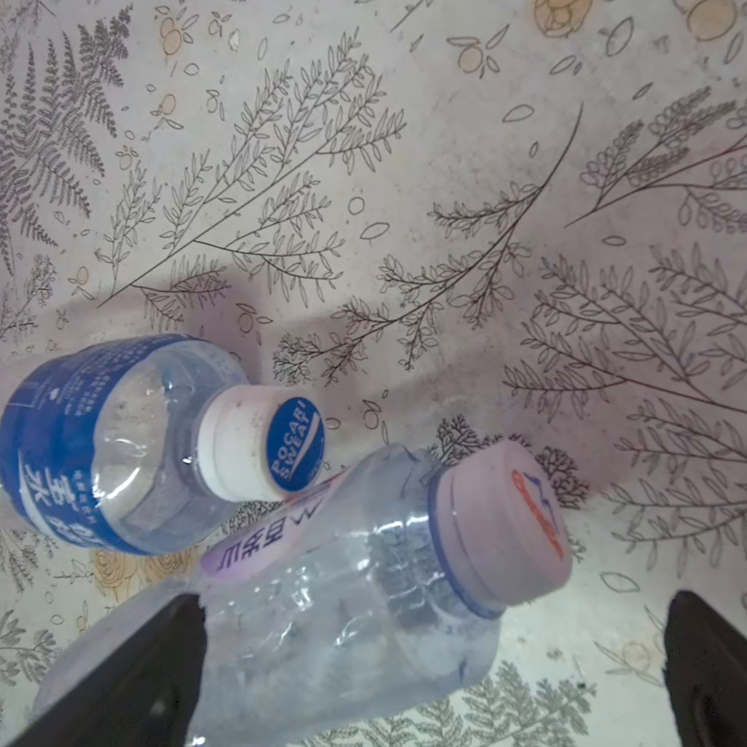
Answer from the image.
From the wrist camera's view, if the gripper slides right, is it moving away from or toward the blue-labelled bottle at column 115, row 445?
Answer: away from
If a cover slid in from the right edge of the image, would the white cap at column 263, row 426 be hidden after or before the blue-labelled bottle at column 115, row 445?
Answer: before
